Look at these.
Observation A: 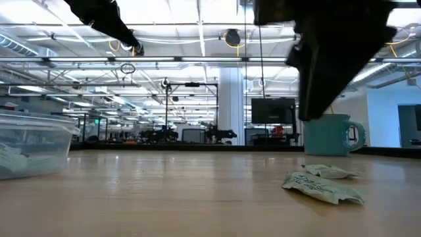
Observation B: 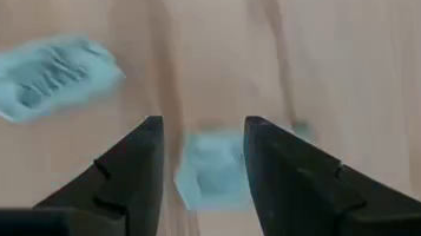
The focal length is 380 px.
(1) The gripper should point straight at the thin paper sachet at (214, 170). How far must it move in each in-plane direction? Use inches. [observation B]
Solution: 0.4 inches to the right and 1.6 inches down
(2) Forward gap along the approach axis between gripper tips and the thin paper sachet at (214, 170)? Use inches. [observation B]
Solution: 1.5 inches
